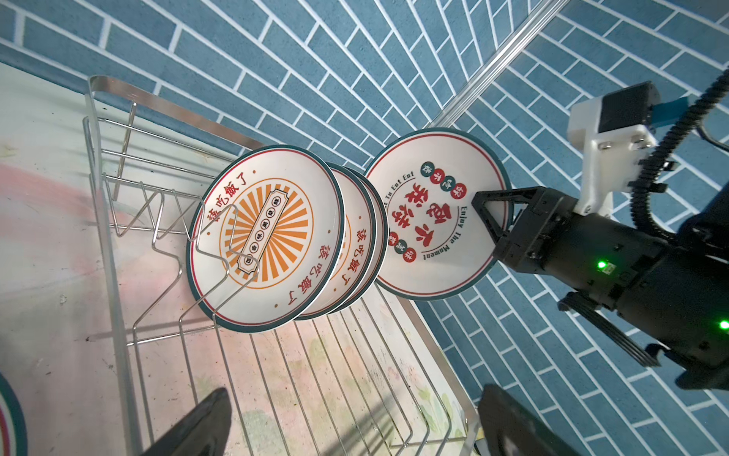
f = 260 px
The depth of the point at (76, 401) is 175mm.
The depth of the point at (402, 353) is 477mm.
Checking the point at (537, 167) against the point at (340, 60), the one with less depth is the point at (340, 60).
